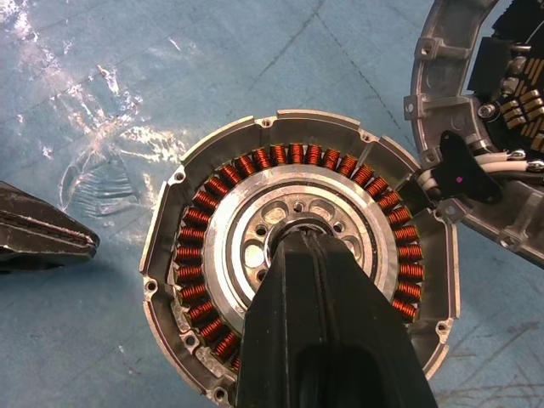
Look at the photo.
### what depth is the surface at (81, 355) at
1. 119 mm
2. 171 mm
1

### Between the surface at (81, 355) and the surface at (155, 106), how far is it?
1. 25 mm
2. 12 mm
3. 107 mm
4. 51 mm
3

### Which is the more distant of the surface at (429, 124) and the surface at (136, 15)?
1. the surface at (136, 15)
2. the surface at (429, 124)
1

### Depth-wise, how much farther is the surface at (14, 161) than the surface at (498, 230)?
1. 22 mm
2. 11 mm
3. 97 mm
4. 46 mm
4

